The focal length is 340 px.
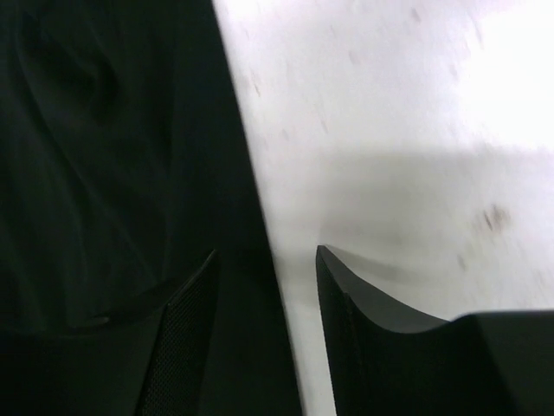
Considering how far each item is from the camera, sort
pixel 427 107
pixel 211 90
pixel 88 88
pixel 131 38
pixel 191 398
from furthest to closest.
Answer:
pixel 88 88
pixel 131 38
pixel 211 90
pixel 427 107
pixel 191 398

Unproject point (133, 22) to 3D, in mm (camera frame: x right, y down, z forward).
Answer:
(-78, -102, 181)

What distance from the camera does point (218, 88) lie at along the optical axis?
0.16 m

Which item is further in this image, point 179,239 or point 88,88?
point 88,88

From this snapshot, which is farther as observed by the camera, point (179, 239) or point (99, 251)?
point (99, 251)

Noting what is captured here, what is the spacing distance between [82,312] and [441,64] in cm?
27.9

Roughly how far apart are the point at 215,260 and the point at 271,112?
69 millimetres

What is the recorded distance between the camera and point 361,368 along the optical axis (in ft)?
0.22

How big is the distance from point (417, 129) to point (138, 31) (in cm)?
15.4

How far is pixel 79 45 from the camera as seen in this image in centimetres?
21.0

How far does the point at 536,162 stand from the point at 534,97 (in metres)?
0.02

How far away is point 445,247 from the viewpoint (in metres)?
0.12

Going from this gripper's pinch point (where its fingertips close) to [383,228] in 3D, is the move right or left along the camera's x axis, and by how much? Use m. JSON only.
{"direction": "right", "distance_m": 0.047}

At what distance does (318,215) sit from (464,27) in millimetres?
85

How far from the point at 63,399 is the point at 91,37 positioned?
0.22 metres

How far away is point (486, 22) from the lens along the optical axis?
10.6cm

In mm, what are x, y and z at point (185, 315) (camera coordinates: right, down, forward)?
(-26, 29, 95)

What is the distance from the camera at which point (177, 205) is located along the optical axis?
0.18m

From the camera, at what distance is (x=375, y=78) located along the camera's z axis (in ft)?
0.41

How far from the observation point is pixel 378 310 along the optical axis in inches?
3.10

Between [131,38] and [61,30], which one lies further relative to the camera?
[61,30]

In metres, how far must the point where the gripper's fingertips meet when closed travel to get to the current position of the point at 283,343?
0.05

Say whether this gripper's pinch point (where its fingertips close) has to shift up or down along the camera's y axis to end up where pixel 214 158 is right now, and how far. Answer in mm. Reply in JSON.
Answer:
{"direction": "up", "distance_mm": 45}

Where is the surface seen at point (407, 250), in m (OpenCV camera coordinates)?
(0.050, 0.015, 0.131)

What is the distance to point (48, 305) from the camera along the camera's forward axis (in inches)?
10.99

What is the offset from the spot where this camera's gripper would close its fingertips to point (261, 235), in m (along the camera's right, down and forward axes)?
(-0.003, -0.008, 0.015)

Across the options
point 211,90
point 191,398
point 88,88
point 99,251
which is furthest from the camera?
point 99,251
